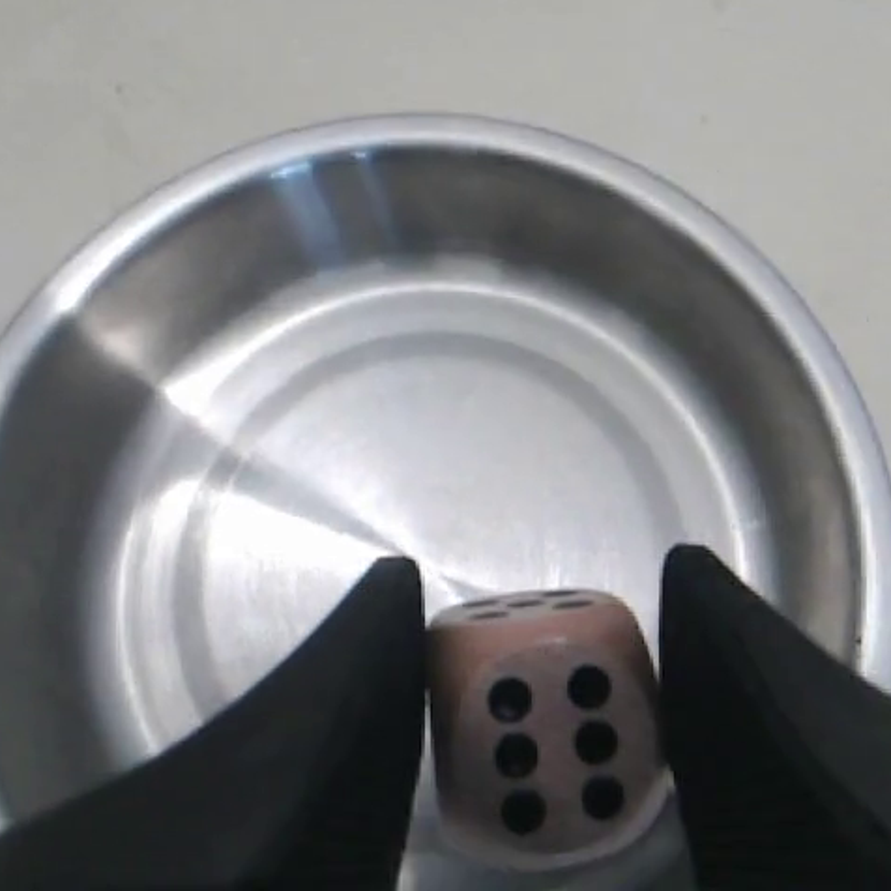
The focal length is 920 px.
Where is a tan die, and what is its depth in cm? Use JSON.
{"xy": [540, 723], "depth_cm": 10.9}
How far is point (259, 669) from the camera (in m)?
0.20
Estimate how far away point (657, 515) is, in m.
0.21
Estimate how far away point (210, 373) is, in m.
0.22
